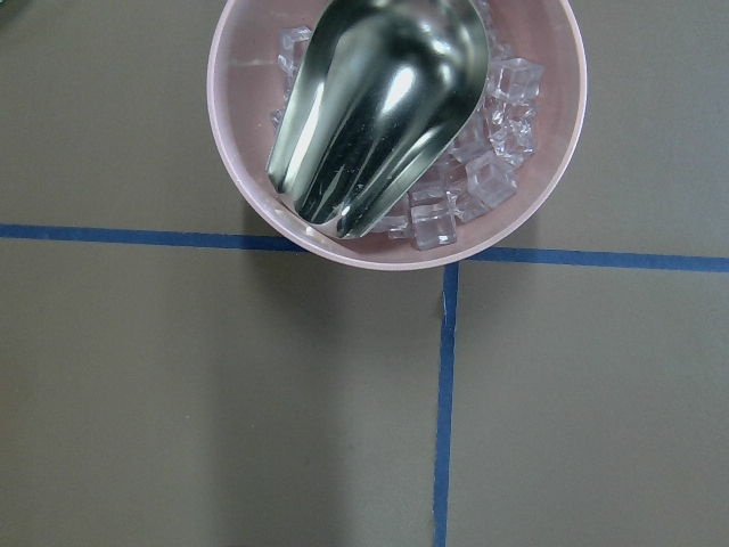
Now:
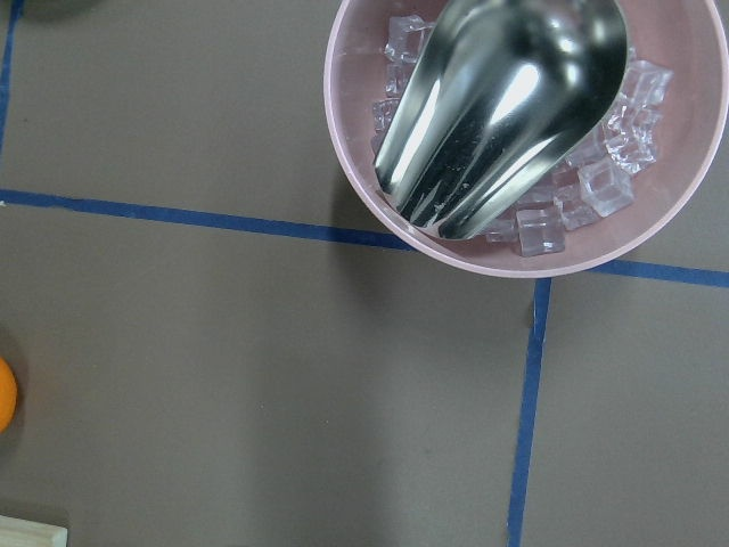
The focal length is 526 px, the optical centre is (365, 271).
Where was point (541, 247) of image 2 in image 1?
[437, 240]
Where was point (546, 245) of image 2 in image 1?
[441, 238]
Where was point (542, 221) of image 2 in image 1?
[435, 215]
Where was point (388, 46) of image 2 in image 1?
[280, 57]
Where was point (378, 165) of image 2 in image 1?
[274, 170]
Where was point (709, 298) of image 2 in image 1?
[605, 277]
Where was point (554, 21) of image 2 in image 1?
[425, 25]
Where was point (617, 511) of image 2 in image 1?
[537, 489]
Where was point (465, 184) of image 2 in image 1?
[359, 184]
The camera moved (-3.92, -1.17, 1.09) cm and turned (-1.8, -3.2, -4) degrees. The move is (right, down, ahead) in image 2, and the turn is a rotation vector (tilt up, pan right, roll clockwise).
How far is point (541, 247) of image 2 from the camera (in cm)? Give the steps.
Same point in image 1: (437, 240)
Lens distortion: small
With the camera's turn undone = (437, 240) rotated by (1.8, 3.2, 4) degrees = (470, 229)
Parallax in x = 470 - 541 = -71 px
Pixels from centre = 470 - 365 = 105 px
Depth = (focal length * move right - pixels from centre * move ahead) / parallax = (526 * (-3.92) - 105 * 1.09) / (-71) = (-2061.92 - 114.45) / (-71) = -2176.37 / (-71) = 30.7 cm
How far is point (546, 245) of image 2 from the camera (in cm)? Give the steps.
Same point in image 1: (441, 238)
Lens distortion: small
With the camera's turn undone = (441, 238) rotated by (1.8, 3.2, 4) degrees = (474, 227)
Parallax in x = 474 - 546 = -72 px
Pixels from centre = 474 - 365 = 109 px
Depth = (focal length * move right - pixels from centre * move ahead) / parallax = (526 * (-3.92) - 109 * 1.09) / (-72) = (-2061.92 - 118.81) / (-72) = -2180.73 / (-72) = 30.3 cm
